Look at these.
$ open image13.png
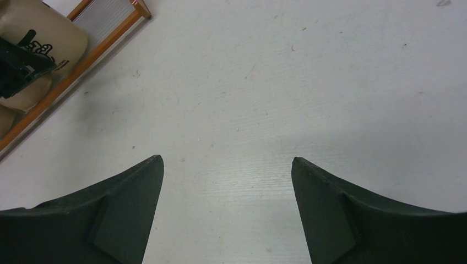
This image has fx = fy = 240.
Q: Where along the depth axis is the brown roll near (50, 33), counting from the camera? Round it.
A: 15 inches.
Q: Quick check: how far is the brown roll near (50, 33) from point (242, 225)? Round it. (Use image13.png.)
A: 17 inches.
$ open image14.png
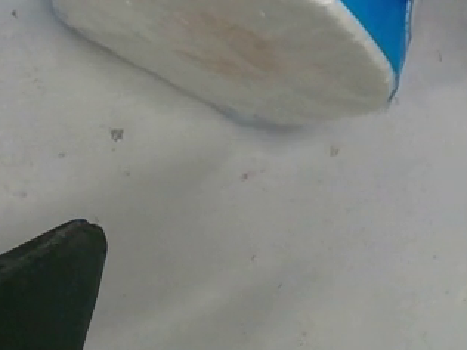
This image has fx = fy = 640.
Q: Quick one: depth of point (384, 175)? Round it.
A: 11 inches.
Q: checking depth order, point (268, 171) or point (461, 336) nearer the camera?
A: Point (268, 171).
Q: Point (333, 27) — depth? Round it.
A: 6 inches.
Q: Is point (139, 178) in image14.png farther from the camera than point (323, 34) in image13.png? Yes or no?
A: No.
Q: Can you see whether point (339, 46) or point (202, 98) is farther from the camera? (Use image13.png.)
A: Point (202, 98).
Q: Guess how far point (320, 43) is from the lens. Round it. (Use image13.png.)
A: 11 inches.
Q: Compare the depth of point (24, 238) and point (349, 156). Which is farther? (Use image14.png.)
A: Point (349, 156).
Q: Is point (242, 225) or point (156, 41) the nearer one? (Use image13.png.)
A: Point (242, 225).
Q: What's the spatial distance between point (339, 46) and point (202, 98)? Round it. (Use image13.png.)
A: 7 inches.
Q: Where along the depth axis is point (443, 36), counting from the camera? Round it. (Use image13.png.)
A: 9 inches.
